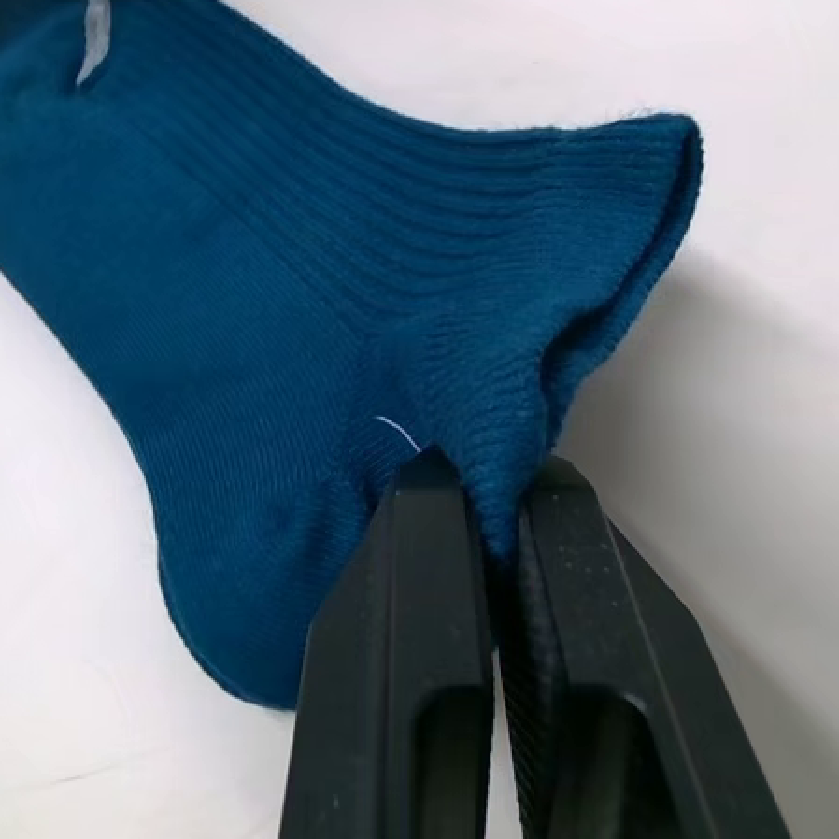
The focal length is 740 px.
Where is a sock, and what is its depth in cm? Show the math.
Position in the image: (305, 286)
Endpoints: (166, 602), (321, 71)
Apparent size = √((321 − 166)² + (602 − 71)²) = 553 px
Physical size ≈ 10.5 cm
Depth = focal length × physical size ÷ apparent size = 740 × 10.5 ÷ 553 = 14.1 cm
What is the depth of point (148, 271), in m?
0.145
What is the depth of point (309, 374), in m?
0.125
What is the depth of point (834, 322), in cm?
11.3
